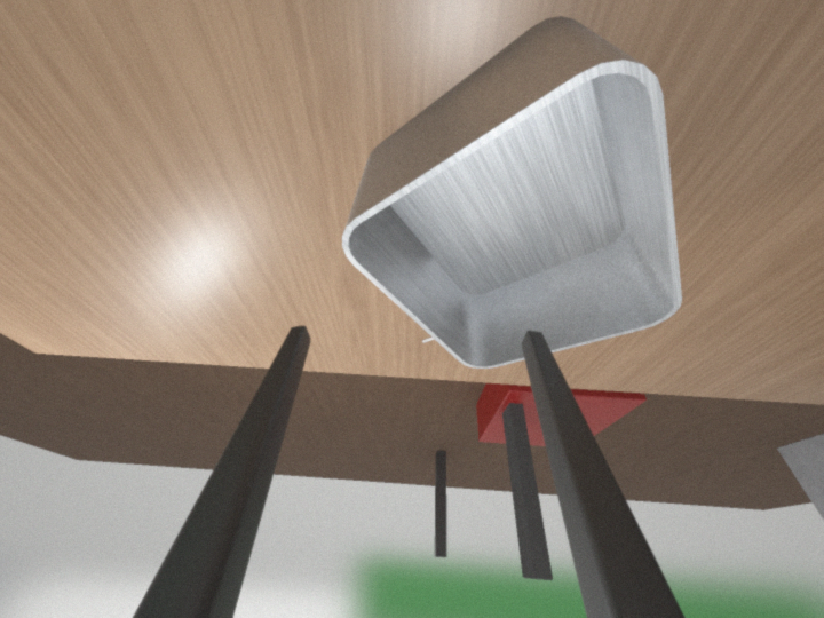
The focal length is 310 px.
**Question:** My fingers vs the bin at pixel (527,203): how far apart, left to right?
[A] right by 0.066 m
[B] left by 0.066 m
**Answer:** [A] right by 0.066 m

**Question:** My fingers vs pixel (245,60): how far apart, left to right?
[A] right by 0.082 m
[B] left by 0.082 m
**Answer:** [B] left by 0.082 m

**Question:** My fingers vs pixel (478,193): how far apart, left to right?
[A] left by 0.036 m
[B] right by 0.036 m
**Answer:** [B] right by 0.036 m

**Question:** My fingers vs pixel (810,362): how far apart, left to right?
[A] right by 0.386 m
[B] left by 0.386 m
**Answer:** [A] right by 0.386 m

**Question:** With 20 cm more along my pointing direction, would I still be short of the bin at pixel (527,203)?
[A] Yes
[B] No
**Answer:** [B] No

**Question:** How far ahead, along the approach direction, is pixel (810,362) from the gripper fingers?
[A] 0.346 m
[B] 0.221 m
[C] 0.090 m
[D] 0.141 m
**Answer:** [C] 0.090 m

